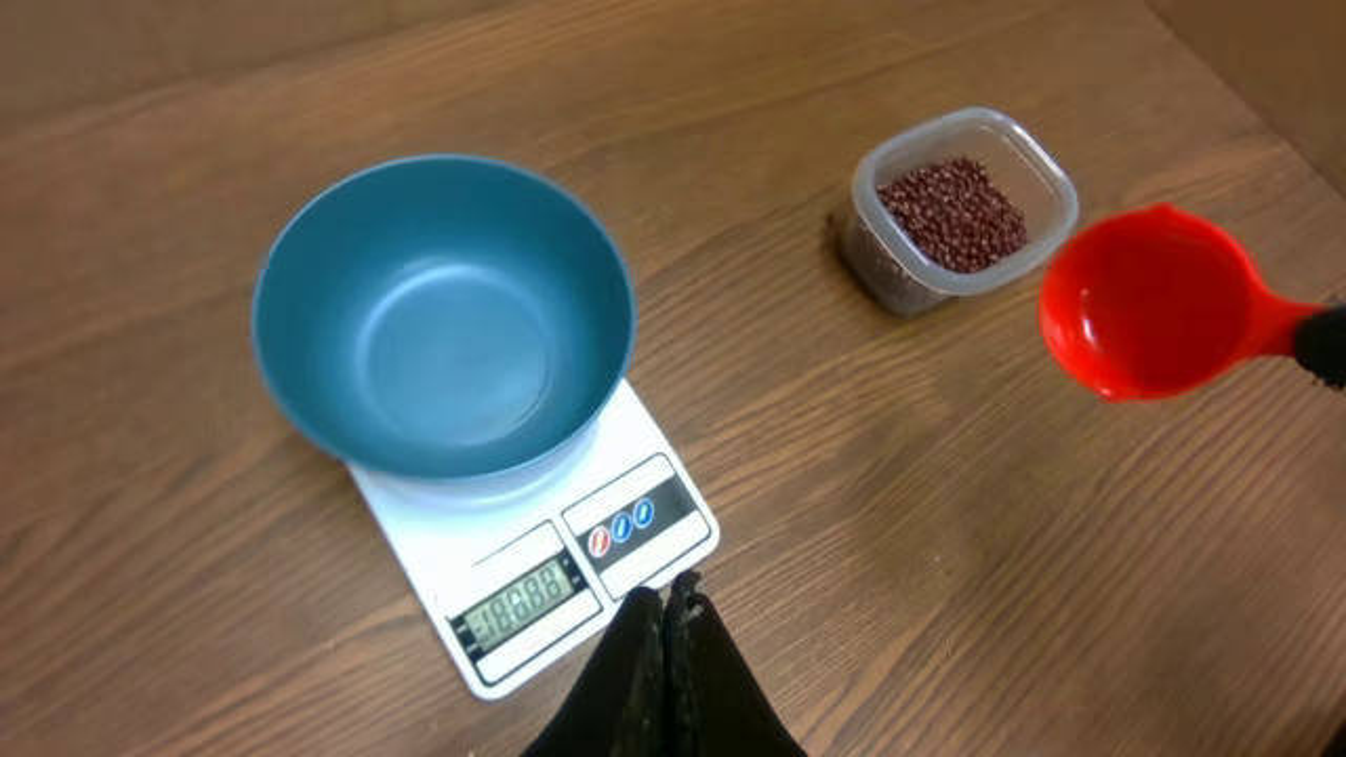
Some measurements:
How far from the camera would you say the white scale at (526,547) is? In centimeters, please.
35 centimeters
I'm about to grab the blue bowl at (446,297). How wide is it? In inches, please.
6 inches
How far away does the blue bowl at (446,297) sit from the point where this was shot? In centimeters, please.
37 centimeters
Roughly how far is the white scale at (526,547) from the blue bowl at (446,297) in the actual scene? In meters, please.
0.14 meters
